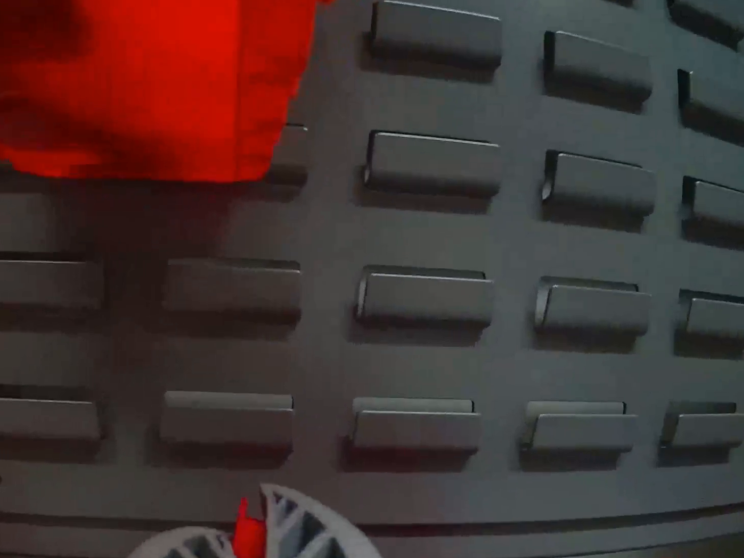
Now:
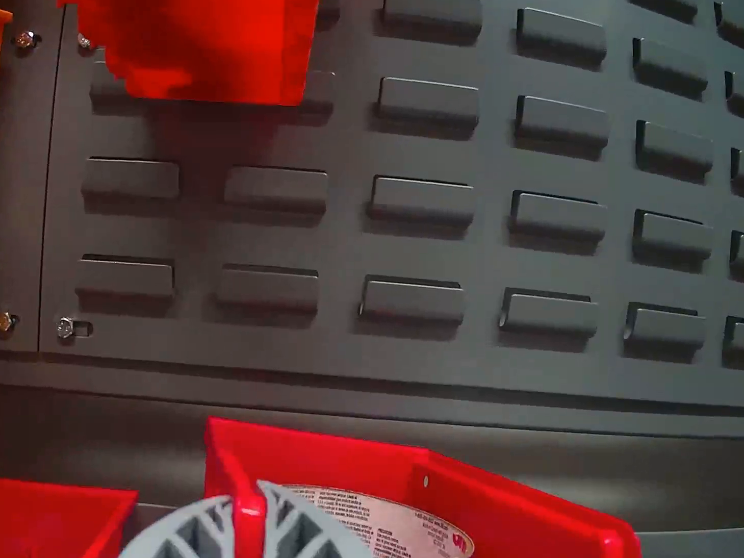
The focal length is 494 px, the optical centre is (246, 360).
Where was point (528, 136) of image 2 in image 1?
[559, 206]
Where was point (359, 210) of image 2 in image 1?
[345, 314]
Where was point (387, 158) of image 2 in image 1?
[380, 242]
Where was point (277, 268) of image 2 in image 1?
[239, 394]
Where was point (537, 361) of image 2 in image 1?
[563, 486]
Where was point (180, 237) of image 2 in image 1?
[107, 359]
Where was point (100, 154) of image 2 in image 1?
out of view
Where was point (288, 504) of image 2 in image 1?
on the gripper
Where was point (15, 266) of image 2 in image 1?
out of view
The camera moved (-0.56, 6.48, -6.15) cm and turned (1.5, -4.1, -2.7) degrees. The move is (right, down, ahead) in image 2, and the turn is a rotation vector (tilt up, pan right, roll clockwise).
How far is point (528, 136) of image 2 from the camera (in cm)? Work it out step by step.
Same point in image 1: (559, 206)
Lens distortion: too large to triangulate
Depth ≈ 23.7 cm
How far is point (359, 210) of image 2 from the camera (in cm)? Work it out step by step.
Same point in image 1: (345, 314)
Lens distortion: small
With the camera's turn undone = (345, 314) rotated by (-1.5, 4.1, 2.7) degrees = (384, 332)
Parallax in y = 332 - 210 = 122 px
Pixels from centre = 332 - 360 = -28 px
Depth = (focal length · move down - pixels from centre · move ahead) / parallax = (494 · 6.48 - (-28) · (-6.15)) / 122 = (3201.12 - 172.2) / 122 = 3028.92 / 122 = 24.8 cm
